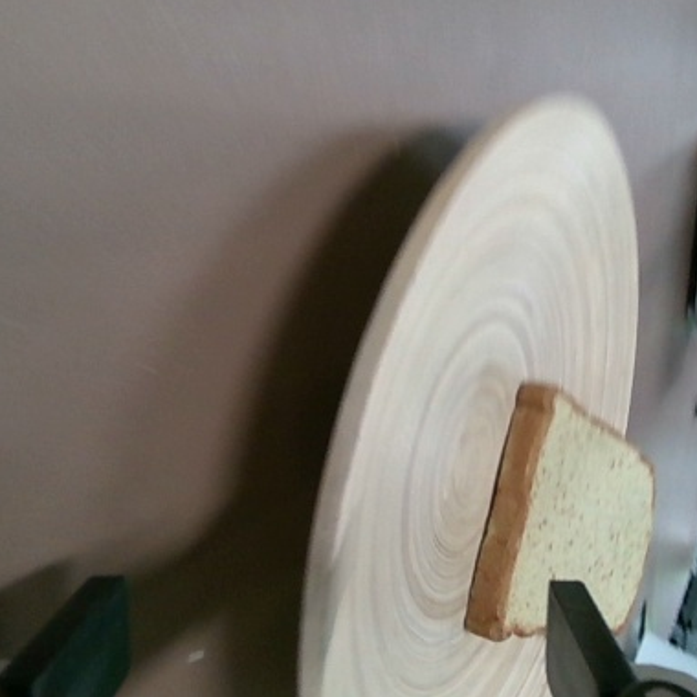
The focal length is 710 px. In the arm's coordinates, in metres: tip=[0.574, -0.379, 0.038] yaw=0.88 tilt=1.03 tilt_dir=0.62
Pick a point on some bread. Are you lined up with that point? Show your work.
Bread: at (573, 492)
Going straight down, the gripper lands at: (332, 590)
Offset right in the picture: about 0.182 m
Offset up in the picture: about -0.068 m (measured parallel to the ground, though from here the point appears above the landing spot)
Picture right, in the arm's axes = (cos(yaw), sin(yaw)) = (cos(0.88), sin(0.88)) = (0.637, 0.771)
Picture up, in the arm's axes = (-sin(yaw), cos(yaw)) = (-0.771, 0.637)
Move = offset right * picture right + offset up * picture up = 0.182 * (0.637, 0.771) + (-0.068) * (-0.771, 0.637) = (0.168, 0.097) m
New position = tip + move = (0.574, -0.379) + (0.168, 0.097) = (0.742, -0.282) m
Length of the move = sqrt(0.168^2 + 0.097^2) = 0.194 m
Lined up (within 0.02 m)? 0.194 >= 0.02, so no
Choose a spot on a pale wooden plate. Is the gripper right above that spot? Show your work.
Pale wooden plate: at (512, 281)
Going straight down, the gripper lands at: (332, 590)
Offset right in the picture: about 0.148 m
Offset up in the picture: about 0.039 m
Picture right, in the arm's axes = (cos(yaw), sin(yaw)) = (cos(0.88), sin(0.88)) = (0.637, 0.771)
Picture up, in the arm's axes = (-sin(yaw), cos(yaw)) = (-0.771, 0.637)
Move = offset right * picture right + offset up * picture up = 0.148 * (0.637, 0.771) + 0.039 * (-0.771, 0.637) = (0.064, 0.139) m
New position = tip + move = (0.574, -0.379) + (0.064, 0.139) = (0.638, -0.240) m
Length of the move = sqrt(0.064^2 + 0.139^2) = 0.153 m
Lined up (within 0.02 m)? 0.153 >= 0.02, so no
